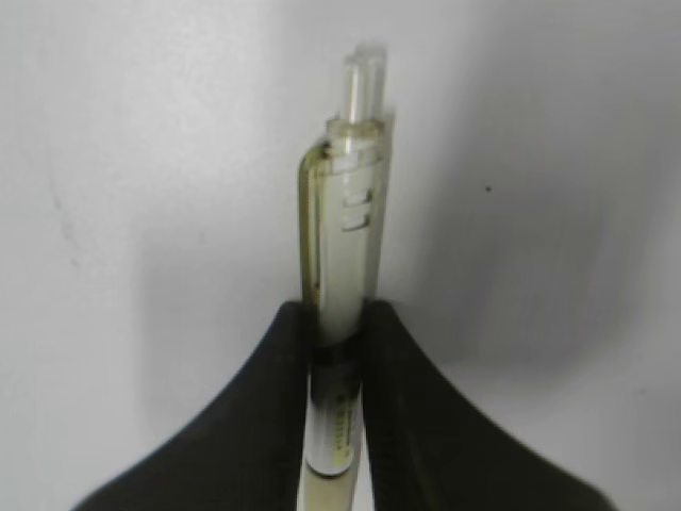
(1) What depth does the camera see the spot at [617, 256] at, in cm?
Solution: 10.1 cm
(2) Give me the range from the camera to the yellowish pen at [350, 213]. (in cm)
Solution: 9.5 cm
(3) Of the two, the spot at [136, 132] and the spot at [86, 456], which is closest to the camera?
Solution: the spot at [136, 132]
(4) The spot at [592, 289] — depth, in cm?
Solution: 10.5 cm
